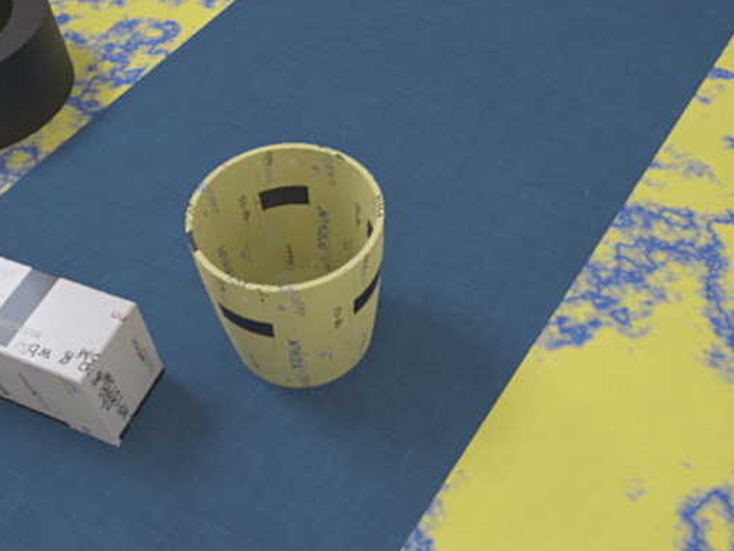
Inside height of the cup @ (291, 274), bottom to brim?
approx. 7 centimetres
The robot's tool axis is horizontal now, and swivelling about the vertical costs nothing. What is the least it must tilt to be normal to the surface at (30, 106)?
approx. 0 deg
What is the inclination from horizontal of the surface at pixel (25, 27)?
approx. 0 deg
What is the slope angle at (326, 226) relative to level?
approx. 85 deg
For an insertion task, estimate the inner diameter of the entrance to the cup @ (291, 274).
approx. 7 centimetres
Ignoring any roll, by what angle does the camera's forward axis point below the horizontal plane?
approx. 52 deg
